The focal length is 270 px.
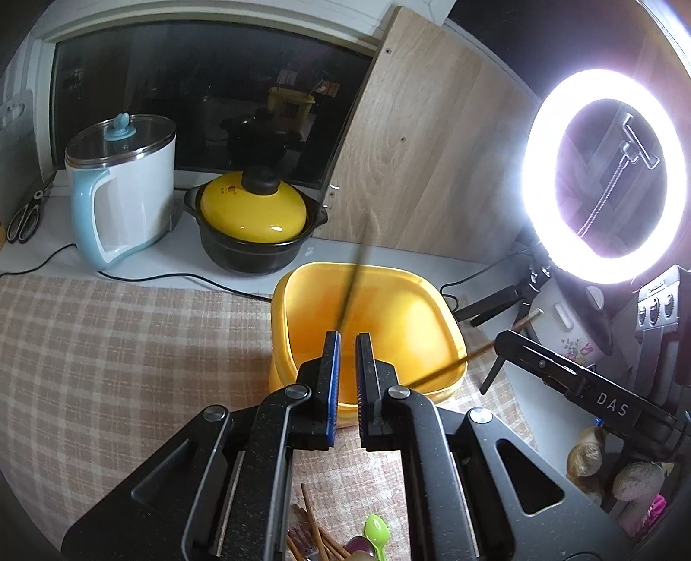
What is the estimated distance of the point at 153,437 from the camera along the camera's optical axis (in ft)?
0.520

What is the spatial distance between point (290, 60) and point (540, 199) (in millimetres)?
402

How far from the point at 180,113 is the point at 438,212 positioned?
50.9cm

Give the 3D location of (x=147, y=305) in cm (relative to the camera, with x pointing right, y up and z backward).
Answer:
(-23.1, -3.7, -24.3)

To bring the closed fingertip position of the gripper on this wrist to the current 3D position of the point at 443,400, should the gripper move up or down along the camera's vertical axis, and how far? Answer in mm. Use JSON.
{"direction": "down", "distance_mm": 55}

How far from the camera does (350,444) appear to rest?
0.234m

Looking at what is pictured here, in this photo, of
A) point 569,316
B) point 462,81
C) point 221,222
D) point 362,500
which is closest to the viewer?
point 362,500

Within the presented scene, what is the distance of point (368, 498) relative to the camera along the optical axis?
19.5 cm

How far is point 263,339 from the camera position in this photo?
28.4 centimetres

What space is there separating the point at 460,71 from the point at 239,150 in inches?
15.80

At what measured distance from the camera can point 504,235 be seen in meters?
0.592

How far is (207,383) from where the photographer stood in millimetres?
222

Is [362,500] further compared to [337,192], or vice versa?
[337,192]

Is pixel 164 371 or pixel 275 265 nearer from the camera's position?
pixel 164 371

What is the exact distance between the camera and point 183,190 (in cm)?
39.3

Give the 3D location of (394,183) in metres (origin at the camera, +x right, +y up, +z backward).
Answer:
(0.079, 0.147, -0.416)

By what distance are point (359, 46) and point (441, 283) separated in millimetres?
449

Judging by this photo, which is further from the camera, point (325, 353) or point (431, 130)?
point (431, 130)

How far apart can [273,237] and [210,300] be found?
4.27 inches

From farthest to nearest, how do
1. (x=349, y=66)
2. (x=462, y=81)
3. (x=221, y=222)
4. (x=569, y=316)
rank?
(x=569, y=316)
(x=349, y=66)
(x=462, y=81)
(x=221, y=222)

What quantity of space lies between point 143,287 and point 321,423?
307 millimetres

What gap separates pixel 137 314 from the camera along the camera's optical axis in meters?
0.230

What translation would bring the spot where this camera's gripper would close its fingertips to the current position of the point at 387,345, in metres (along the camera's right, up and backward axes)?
(0.040, -0.036, -0.120)

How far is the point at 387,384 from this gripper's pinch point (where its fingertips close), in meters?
0.050

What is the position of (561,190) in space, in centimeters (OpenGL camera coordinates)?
(22.4, 8.7, -20.0)

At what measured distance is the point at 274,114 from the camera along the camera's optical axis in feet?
1.262

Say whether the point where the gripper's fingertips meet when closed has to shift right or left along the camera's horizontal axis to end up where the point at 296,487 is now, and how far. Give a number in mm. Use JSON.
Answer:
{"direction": "left", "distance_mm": 47}
